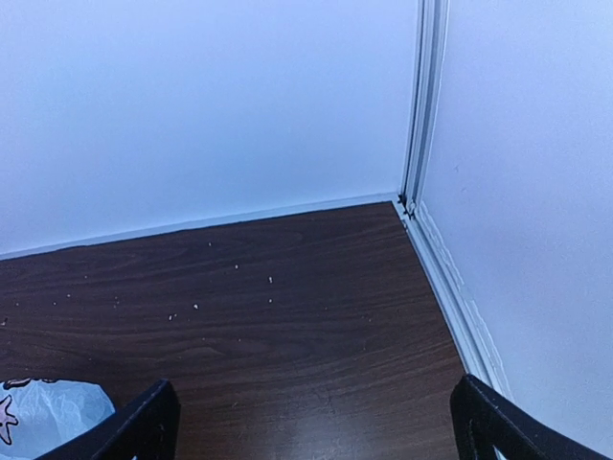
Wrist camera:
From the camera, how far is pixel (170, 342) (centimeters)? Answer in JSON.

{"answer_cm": 38.4}

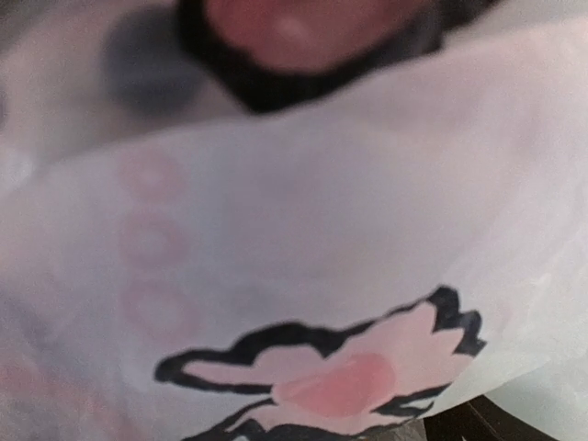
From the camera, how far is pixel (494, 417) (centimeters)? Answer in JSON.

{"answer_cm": 5.5}

